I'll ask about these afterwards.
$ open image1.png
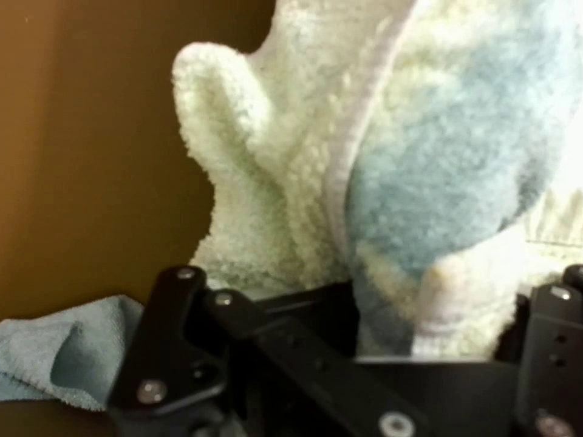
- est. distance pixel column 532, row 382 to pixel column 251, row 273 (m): 0.09
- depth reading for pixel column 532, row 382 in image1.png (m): 0.08
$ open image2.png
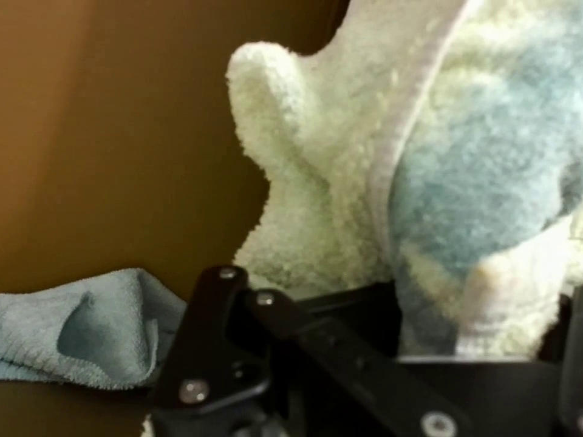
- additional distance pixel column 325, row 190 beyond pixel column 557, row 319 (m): 0.03
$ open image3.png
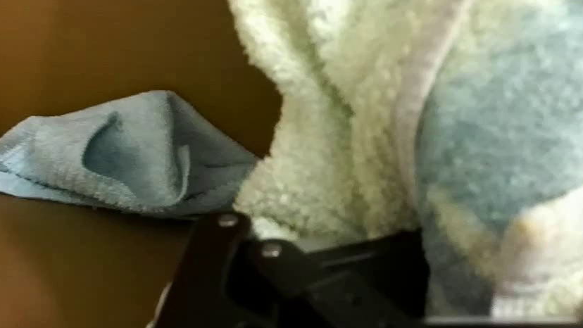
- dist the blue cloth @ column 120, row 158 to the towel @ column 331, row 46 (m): 0.26
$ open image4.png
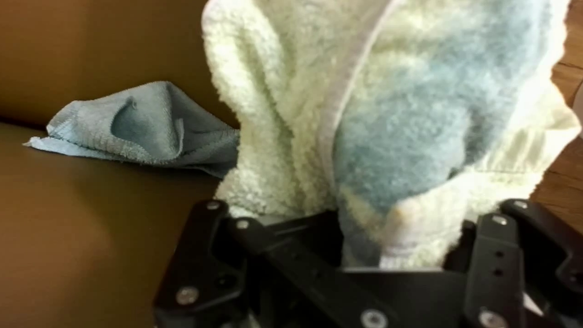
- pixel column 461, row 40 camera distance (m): 0.10
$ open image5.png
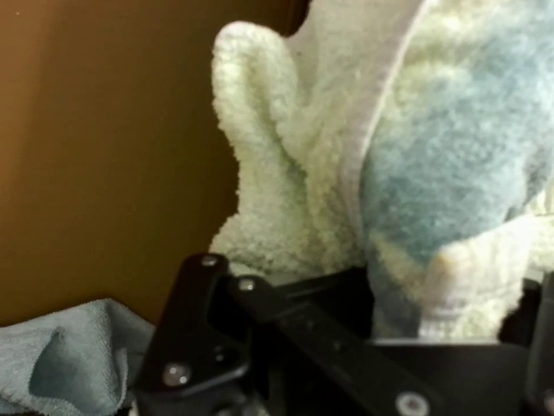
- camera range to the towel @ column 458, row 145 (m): 0.10
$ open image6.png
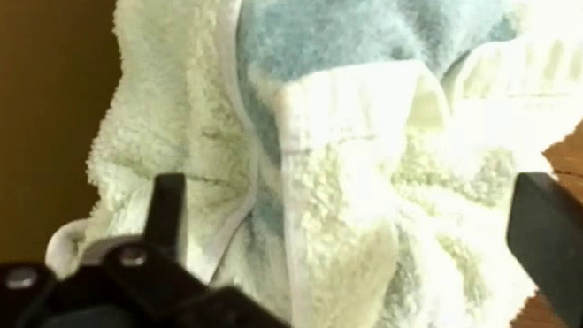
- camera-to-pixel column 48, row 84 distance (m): 0.42
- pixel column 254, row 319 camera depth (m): 0.09
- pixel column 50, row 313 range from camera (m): 0.10
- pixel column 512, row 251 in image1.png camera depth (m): 0.11
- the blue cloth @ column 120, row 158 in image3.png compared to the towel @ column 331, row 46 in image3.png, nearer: towel
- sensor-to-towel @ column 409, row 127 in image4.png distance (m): 0.10
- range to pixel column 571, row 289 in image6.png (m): 0.13
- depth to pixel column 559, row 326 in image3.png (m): 0.09
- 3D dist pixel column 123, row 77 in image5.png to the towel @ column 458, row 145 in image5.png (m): 0.32
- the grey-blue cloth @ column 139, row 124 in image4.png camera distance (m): 0.34
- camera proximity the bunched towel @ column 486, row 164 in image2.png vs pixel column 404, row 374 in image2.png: pixel column 404, row 374 in image2.png
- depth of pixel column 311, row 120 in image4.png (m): 0.12
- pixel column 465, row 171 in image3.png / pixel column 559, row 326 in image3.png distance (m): 0.04
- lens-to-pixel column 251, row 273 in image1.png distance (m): 0.14
